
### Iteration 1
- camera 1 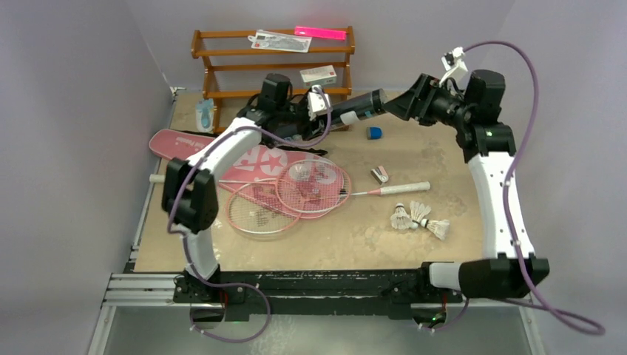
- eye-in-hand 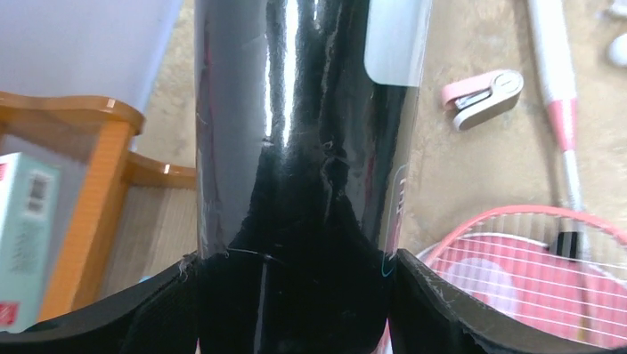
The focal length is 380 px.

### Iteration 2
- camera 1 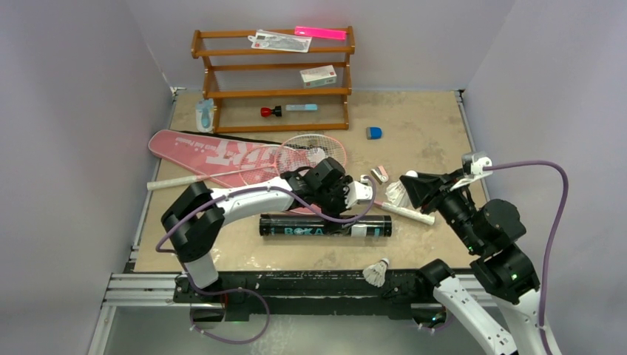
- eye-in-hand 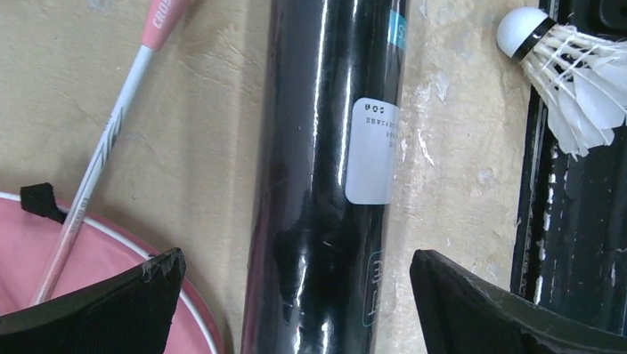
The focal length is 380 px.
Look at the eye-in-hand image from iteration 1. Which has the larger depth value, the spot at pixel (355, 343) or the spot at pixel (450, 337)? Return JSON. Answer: {"answer": "spot at pixel (355, 343)"}
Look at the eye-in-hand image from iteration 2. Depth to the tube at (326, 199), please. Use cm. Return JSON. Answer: {"answer_cm": 16.3}
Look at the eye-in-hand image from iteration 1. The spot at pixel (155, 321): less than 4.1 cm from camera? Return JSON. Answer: {"answer": false}
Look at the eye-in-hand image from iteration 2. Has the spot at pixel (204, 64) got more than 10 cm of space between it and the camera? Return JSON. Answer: {"answer": true}
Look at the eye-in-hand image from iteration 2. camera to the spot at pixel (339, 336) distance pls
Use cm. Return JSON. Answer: {"answer_cm": 16.2}
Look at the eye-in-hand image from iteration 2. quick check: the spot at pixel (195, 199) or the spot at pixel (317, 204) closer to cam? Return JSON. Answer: {"answer": "spot at pixel (317, 204)"}
